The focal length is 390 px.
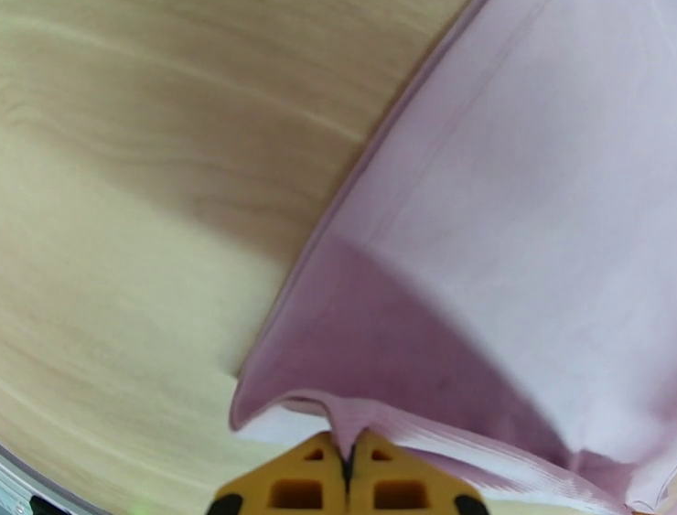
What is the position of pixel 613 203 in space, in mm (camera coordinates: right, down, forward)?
(115, -23, 128)

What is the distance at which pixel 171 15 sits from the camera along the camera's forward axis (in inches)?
3.73

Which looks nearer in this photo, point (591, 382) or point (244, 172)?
point (244, 172)

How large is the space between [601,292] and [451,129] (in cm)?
10.5

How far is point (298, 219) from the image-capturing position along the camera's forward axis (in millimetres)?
122

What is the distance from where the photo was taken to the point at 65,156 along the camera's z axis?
10.6 centimetres

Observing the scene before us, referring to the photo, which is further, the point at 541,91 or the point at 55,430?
the point at 55,430

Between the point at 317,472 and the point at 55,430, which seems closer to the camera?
the point at 317,472

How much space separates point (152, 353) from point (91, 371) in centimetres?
3.9

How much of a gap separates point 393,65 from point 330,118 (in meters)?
0.026

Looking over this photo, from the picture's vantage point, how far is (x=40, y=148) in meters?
0.104

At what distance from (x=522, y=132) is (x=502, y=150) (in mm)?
11

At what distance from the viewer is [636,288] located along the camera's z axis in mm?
145

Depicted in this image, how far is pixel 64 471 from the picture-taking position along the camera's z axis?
164 millimetres

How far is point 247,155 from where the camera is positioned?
114mm

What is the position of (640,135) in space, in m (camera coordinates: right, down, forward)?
(0.130, -0.053, 0.118)

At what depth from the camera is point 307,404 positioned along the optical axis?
0.132 m
